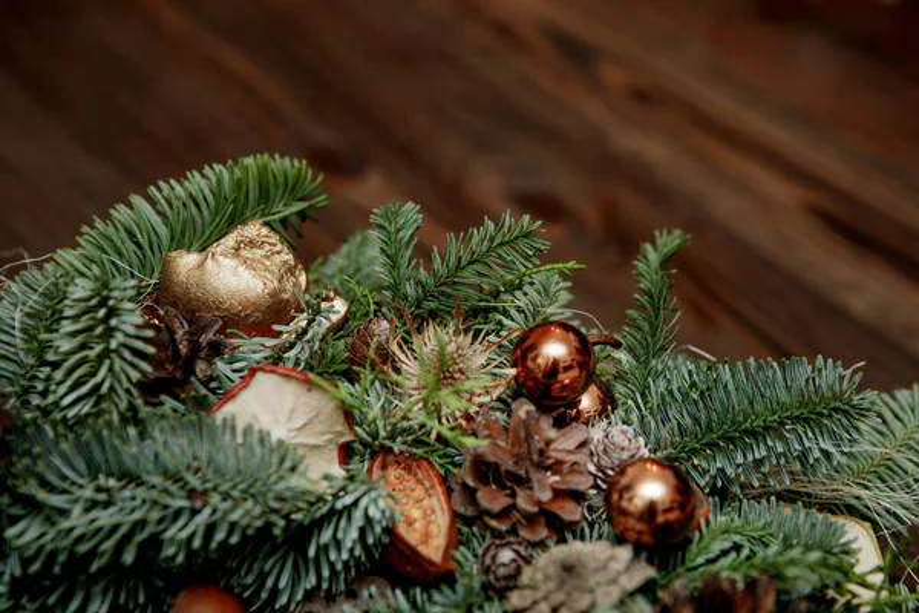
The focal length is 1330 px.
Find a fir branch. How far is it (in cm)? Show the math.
Pixel: (196, 216)
Edges: (58, 262), (316, 177)
Span in pixels = √((316 - 58)² + (262 - 177)²) = 272 px
Physical span ≈ 10.2 cm
Depth = focal length · physical span / span in pixels = 1330 · 10.2 / 272 = 49.9 cm
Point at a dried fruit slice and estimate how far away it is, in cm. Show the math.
Pixel: (291, 416)
Edges: (238, 383), (343, 446)
Span in pixels = √((343 - 238)² + (446 - 383)²) = 122 px
Physical span ≈ 4.0 cm
Depth = focal length · physical span / span in pixels = 1330 · 4.0 / 122 = 43.6 cm
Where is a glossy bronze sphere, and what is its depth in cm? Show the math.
Pixel: (651, 503)
Edges: (610, 481), (691, 524)
Span in pixels = √((691 - 610)² + (524 - 481)²) = 92 px
Physical span ≈ 3.0 cm
Depth = focal length · physical span / span in pixels = 1330 · 3.0 / 92 = 43.4 cm
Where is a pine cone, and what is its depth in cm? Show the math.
Pixel: (526, 475)
Edges: (451, 497), (588, 455)
Span in pixels = √((588 - 451)² + (497 - 455)²) = 143 px
Physical span ≈ 4.8 cm
Depth = focal length · physical span / span in pixels = 1330 · 4.8 / 143 = 44.6 cm
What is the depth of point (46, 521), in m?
0.412
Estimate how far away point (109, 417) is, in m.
0.419
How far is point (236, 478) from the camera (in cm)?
41.1
